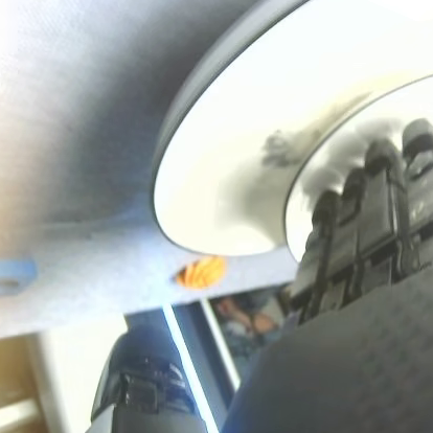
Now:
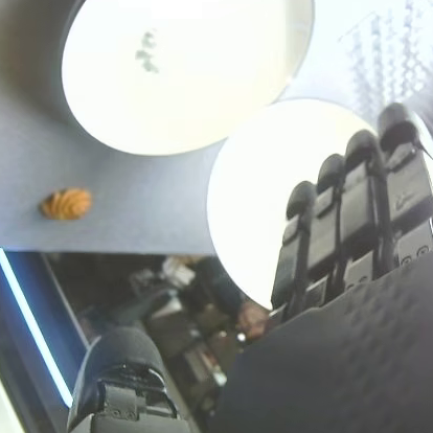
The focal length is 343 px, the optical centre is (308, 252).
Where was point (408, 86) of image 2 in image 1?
out of view
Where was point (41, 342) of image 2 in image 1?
[186, 359]
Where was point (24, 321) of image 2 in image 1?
[173, 338]
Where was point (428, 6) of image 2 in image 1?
out of view
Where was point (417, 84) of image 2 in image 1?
out of view
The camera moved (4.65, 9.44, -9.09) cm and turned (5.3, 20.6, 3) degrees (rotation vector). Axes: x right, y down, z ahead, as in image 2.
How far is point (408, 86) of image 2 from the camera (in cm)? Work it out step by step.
In image 1: out of view, so can't triangulate
Depth ≈ 52.1 cm
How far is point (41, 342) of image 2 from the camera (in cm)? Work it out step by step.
In image 1: (186, 359)
Lens distortion: small
Corrected for the turn = (186, 359) rotated by (-5.3, -20.6, -3) degrees = (18, 437)
Disparity in y = 437 − 342 = 95 px
Pixels from centre = 437 − 252 = 185 px
Depth = (focal length × move down − pixels from centre × move ahead) ÷ disparity = (343 × 9.44 − 185 × (-9.09)) ÷ 95 = (3237.92 − (-1681.65)) ÷ 95 = 4919.57 ÷ 95 = 51.8 cm
